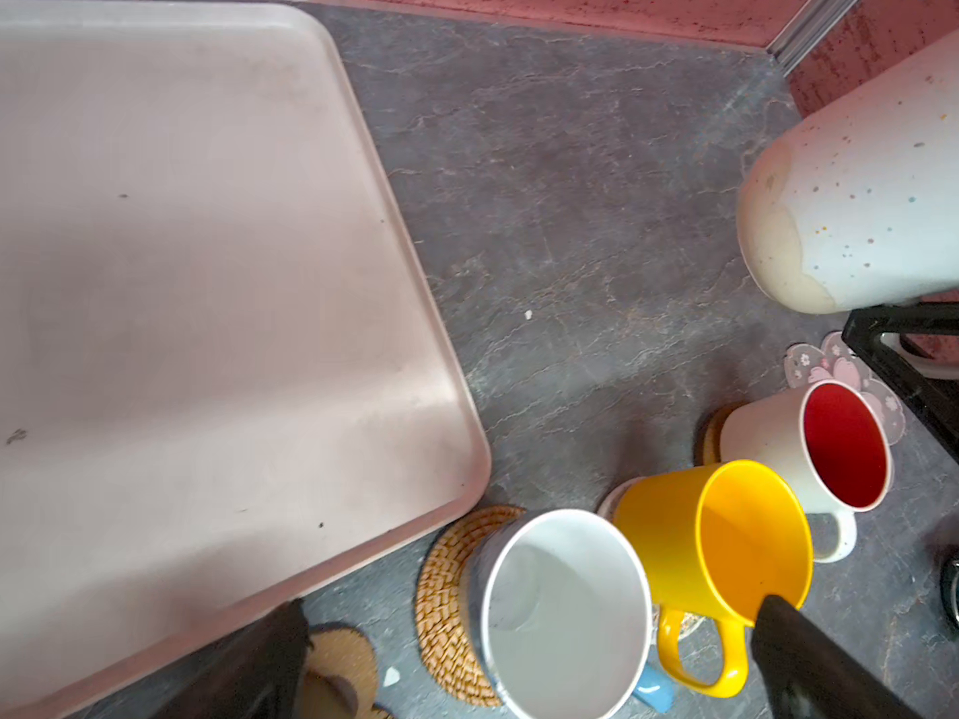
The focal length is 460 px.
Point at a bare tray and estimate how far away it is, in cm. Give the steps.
Pixel: (99, 245)
Edges: (190, 3), (190, 652)
Apparent span = 652 - 3 = 649 px
Real span ≈ 39.5 cm
Distance from the camera = focal length · real span / apparent span = 460 · 39.5 / 649 = 28.0 cm
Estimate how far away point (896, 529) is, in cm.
43.5
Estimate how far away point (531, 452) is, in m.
0.33
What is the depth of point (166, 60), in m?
0.31
